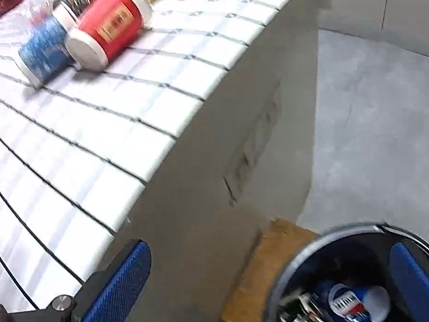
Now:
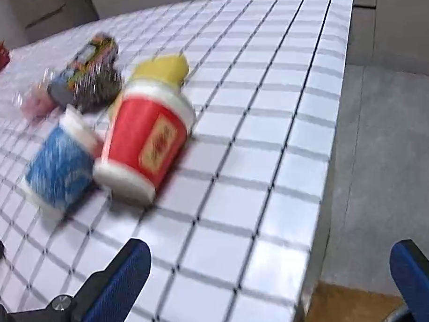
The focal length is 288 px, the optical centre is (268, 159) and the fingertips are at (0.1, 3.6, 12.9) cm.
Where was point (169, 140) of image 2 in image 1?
[125, 21]
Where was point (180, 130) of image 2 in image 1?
[136, 17]
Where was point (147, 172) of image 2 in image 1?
[101, 39]
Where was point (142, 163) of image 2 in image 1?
[100, 33]
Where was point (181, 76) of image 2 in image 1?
out of view
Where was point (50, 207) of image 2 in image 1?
[31, 73]
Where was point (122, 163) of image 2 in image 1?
[85, 33]
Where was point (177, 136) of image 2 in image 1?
[132, 21]
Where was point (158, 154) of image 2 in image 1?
[114, 28]
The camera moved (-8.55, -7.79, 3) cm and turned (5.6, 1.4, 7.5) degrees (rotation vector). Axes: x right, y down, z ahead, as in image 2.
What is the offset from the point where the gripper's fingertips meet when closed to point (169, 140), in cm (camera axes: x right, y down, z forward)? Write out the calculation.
Same point in image 1: (125, 21)
Lens distortion: too large to triangulate
Estimated depth ≈ 21.4 cm
Right of the camera ≈ -7.7 cm
Down from the camera ≈ -1.4 cm
Offset = (right, down, depth) - fingertips = (-7.7, -1.4, 21.4) - (0.1, 3.6, 12.9) = (-7.8, -5.0, 8.5) cm
Between the fingers? no
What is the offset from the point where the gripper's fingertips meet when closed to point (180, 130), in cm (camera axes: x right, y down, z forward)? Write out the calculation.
Same point in image 1: (136, 17)
Lens distortion: too large to triangulate
Estimated depth ≈ 22.5 cm
Right of the camera ≈ -7.2 cm
Down from the camera ≈ -2.3 cm
Offset = (right, down, depth) - fingertips = (-7.2, -2.3, 22.5) - (0.1, 3.6, 12.9) = (-7.3, -5.9, 9.6) cm
Between the fingers? no
